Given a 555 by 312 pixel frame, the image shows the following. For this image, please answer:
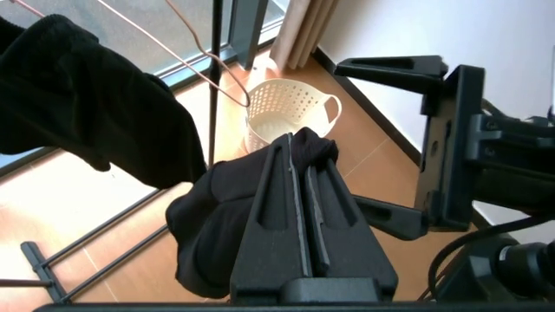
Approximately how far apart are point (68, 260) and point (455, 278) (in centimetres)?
137.8

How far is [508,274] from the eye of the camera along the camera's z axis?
0.47 meters

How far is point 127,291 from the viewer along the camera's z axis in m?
1.17

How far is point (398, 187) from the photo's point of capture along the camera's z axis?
5.399 ft

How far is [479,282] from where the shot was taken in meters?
0.49

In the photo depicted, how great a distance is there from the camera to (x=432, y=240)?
1.52m

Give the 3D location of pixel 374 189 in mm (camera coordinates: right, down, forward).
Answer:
(568, 186, 1603)

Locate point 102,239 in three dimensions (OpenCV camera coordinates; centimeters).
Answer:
(-75.9, 36.5, 122.3)

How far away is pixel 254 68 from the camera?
5.847 feet

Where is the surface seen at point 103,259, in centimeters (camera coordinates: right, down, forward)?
(-73.9, 44.3, 119.6)

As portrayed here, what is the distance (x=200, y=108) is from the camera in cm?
163.7

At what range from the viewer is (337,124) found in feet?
5.74

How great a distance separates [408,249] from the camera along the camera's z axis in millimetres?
1472
